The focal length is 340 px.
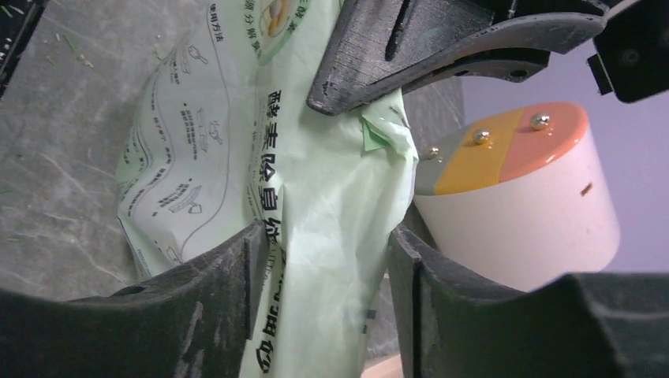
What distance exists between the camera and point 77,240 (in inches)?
9.61

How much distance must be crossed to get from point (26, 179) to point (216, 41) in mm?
172

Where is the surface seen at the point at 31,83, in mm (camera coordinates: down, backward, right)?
(-75, -244, -223)

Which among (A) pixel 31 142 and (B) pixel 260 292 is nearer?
(B) pixel 260 292

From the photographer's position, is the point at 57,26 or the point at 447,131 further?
the point at 447,131

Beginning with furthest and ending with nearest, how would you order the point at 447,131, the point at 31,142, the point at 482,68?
the point at 447,131 > the point at 31,142 > the point at 482,68

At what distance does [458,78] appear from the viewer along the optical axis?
824mm

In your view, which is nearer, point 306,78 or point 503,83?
point 306,78

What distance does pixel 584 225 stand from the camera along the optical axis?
38.9 cm

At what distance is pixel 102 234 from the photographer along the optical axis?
255mm

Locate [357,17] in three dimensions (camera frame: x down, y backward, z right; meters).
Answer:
(-0.065, -0.129, 0.006)

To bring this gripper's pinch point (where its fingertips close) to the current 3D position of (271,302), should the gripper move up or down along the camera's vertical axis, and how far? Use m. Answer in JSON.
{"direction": "down", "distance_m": 0.027}

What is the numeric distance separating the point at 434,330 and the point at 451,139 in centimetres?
50.8

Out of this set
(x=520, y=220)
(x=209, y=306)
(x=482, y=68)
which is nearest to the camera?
(x=209, y=306)

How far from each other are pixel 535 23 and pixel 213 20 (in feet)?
0.508

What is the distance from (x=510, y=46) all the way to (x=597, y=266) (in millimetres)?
382

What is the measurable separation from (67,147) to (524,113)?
0.532 m

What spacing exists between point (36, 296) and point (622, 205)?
0.727m

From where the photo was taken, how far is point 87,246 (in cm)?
24.7

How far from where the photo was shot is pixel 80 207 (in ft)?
0.818

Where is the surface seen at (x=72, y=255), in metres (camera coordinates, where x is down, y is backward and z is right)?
(0.048, -0.240, -0.190)

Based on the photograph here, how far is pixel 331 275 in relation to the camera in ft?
0.429

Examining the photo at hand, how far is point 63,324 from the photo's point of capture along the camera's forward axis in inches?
1.74

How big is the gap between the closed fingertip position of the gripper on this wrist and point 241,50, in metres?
0.103

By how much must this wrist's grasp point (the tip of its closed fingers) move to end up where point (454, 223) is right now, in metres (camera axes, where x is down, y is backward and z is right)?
(0.028, -0.291, 0.153)

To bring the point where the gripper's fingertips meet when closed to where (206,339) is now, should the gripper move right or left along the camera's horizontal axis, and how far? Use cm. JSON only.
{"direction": "left", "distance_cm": 2.7}

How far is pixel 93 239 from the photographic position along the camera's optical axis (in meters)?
0.251
